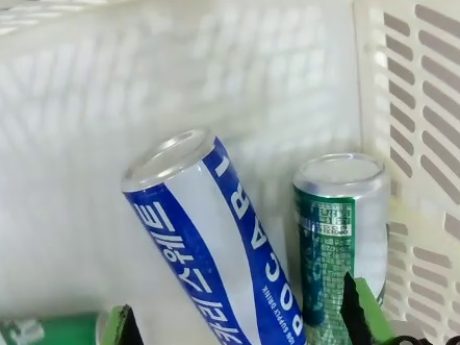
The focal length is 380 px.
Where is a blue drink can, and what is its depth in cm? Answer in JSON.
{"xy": [209, 247], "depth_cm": 16.4}
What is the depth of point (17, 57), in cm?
16.4
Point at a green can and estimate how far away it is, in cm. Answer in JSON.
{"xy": [342, 247], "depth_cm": 18.3}
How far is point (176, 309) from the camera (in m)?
0.235
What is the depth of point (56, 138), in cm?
18.4
